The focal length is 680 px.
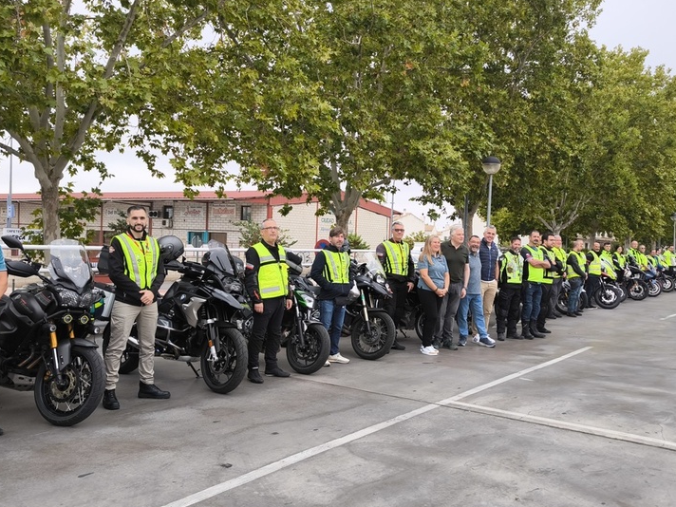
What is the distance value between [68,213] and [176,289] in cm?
1117

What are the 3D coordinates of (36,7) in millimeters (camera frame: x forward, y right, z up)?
(11294, -4855, 3975)

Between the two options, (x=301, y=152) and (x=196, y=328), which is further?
(x=301, y=152)

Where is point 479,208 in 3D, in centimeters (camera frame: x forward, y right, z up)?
(2601, 545, 173)

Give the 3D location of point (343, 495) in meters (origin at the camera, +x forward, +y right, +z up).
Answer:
(4.03, 0.03, -1.43)

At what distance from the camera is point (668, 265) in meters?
24.2

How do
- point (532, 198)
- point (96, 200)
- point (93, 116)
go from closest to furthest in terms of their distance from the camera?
1. point (93, 116)
2. point (96, 200)
3. point (532, 198)

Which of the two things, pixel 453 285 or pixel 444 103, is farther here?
pixel 444 103

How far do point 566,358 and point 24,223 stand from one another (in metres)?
46.1

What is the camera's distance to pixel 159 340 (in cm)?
694

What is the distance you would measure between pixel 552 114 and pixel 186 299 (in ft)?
63.7

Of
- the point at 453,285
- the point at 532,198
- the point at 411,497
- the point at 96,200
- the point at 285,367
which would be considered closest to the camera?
the point at 411,497

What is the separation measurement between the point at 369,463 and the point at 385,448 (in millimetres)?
374

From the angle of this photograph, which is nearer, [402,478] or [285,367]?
[402,478]

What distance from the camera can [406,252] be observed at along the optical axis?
999 centimetres

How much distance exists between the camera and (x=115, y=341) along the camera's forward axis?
20.4 feet

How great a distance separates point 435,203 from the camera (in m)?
24.8

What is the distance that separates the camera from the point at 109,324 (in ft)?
21.5

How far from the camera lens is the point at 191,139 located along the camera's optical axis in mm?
13487

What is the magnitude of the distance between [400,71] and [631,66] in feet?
94.8

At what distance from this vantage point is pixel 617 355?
942cm

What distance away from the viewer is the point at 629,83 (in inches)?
1609

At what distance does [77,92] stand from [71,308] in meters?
7.03
